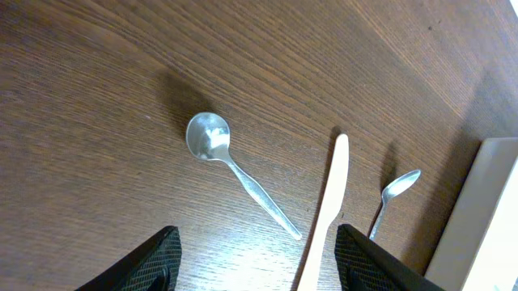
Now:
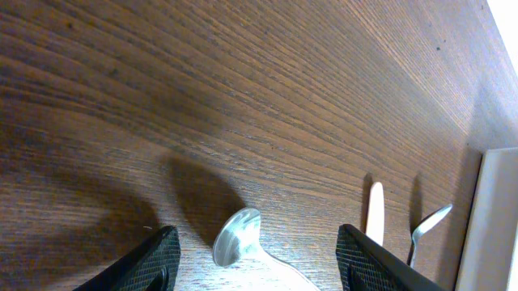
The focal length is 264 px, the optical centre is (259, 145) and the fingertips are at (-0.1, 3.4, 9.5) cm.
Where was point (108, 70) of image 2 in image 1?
[131, 6]
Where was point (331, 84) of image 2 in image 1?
[304, 43]
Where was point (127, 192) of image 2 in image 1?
[137, 90]
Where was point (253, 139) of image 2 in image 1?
[231, 73]
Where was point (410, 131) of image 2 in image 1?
[388, 99]
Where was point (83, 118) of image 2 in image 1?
[113, 35]
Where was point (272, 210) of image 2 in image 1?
[242, 131]
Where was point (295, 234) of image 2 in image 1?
[260, 156]
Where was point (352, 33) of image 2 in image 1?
[330, 3]
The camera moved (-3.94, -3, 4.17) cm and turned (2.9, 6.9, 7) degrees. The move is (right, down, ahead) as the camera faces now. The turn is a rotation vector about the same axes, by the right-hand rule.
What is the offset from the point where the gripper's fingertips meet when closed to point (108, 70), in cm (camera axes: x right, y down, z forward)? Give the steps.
Match in image 1: (131, 6)
Lens distortion: small, but the shift is too small to rely on once the turn is undone
Depth by eye ≈ 8.3 cm
Right of the camera = (x − centre x) × depth ÷ focal length = (108 − 259) × 8.3 ÷ 264 = -4.7 cm
Down from the camera = (y − centre y) × depth ÷ focal length = (70 − 145) × 8.3 ÷ 264 = -2.4 cm
Offset = (right, down, depth) − fingertips = (-4.7, -2.4, 8.3) − (-0.1, 3.4, 9.5) = (-4.6, -5.8, -1.2) cm
If I closed now, would that point be between the fingertips? no
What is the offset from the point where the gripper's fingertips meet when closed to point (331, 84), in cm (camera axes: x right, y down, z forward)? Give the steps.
Match in image 1: (304, 43)
Lens distortion: small
With the camera's turn undone = (304, 43) rotated by (-2.9, -6.9, -7) degrees = (260, 56)
Parallax in x = 260 − 331 = -71 px
Pixels from centre = 260 − 259 = 1 px
Depth = (focal length × move right − pixels from centre × move ahead) ÷ parallax = (264 × (-3.94) − 1 × 4.17) ÷ (-71) = (-1040.16 − 4.17) ÷ (-71) = -1044.33 ÷ (-71) = 14.7 cm
Right of the camera = (x − centre x) × depth ÷ focal length = (331 − 259) × 14.7 ÷ 264 = 4.0 cm
Down from the camera = (y − centre y) × depth ÷ focal length = (84 − 145) × 14.7 ÷ 264 = -3.4 cm
Offset = (right, down, depth) − fingertips = (4.0, -3.4, 14.7) − (-0.1, 3.4, 9.5) = (4.1, -6.8, 5.2) cm
If I closed now, would that point be between the fingertips? no
